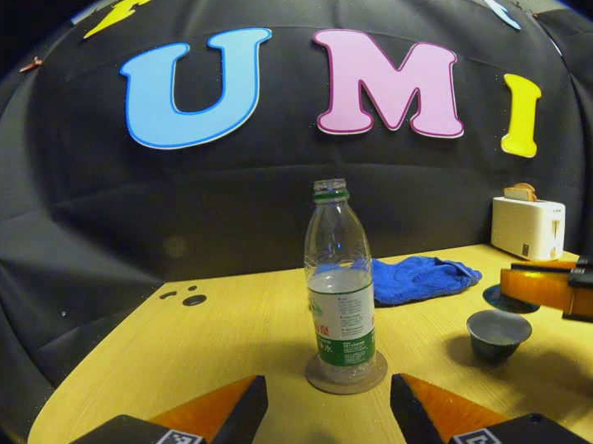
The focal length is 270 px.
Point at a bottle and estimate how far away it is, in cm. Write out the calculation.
Location: (338, 263)
Opposite edges: (308, 283), (371, 279)
Apparent size = √((371 - 308)² + (283 - 279)²) = 63 px
True size ≈ 5.2 cm
Depth = focal length × true size / apparent size = 270 × 5.2 / 63 = 22.3 cm
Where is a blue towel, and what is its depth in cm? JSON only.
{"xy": [426, 277], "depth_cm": 45.9}
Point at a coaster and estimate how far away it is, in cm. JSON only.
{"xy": [338, 389], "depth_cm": 24.2}
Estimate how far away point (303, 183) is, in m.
0.530
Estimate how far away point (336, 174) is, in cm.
53.5
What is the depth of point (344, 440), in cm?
17.9
